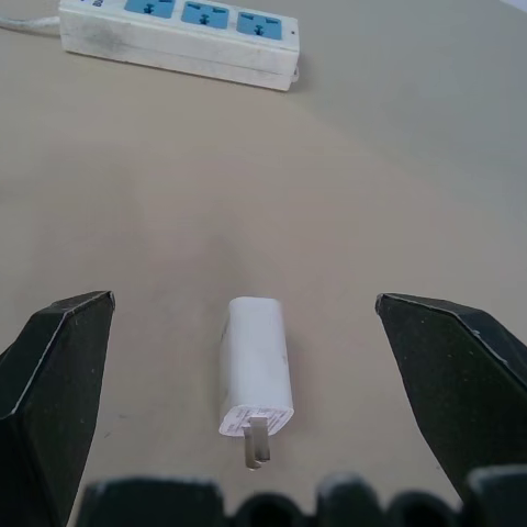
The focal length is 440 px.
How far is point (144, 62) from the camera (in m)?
0.318
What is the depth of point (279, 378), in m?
0.166
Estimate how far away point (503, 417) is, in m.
0.064
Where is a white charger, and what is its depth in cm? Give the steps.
Pixel: (256, 367)
Edge pixels: (256, 468), (258, 299)
Size in pixels = √((258 − 256)² + (468 − 299)²) = 169 px
True size ≈ 6.7 cm
Depth = focal length × true size / size in pixels = 440 × 6.7 / 169 = 17.4 cm
